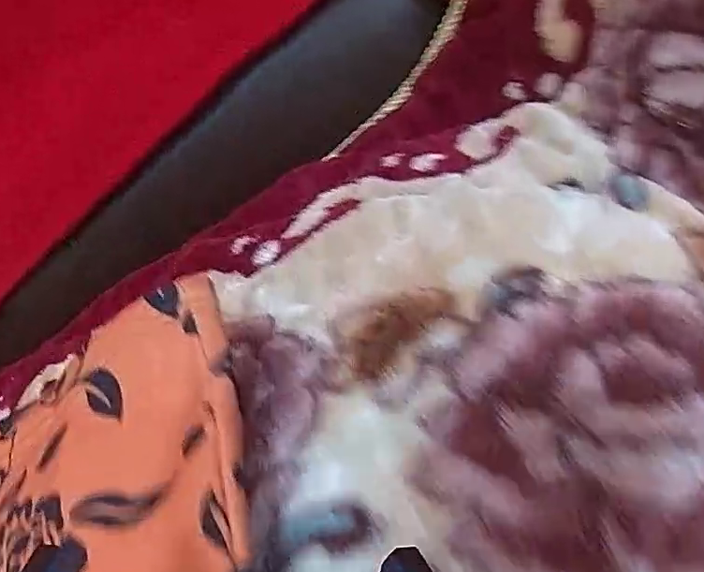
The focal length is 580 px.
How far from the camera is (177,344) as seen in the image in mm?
217

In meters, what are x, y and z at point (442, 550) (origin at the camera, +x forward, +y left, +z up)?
(0.156, -0.030, -0.076)

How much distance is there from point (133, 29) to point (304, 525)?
1.182 feet

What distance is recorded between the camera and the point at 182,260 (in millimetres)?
371

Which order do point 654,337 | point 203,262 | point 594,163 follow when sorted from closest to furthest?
point 654,337, point 594,163, point 203,262

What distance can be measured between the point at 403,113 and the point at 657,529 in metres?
0.310

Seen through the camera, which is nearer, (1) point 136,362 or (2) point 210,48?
(1) point 136,362

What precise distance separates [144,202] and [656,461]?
0.368m

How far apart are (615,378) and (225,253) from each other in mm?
246

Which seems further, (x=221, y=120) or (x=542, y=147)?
(x=221, y=120)

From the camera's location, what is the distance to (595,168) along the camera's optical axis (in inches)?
10.14

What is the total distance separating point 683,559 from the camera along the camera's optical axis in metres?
0.126

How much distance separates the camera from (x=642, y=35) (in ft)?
0.791

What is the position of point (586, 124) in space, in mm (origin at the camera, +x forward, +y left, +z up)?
(280, -127, 88)

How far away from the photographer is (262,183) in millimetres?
408

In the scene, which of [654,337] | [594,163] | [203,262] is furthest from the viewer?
[203,262]

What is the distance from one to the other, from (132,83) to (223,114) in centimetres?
7.1

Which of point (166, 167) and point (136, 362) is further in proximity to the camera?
point (166, 167)

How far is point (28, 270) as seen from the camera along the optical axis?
1.325 ft

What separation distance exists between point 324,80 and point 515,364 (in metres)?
0.273

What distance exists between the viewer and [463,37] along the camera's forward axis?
14.23 inches

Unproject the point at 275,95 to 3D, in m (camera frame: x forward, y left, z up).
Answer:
(0.394, 0.048, 0.138)

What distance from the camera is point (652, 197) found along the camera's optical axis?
23.1 cm
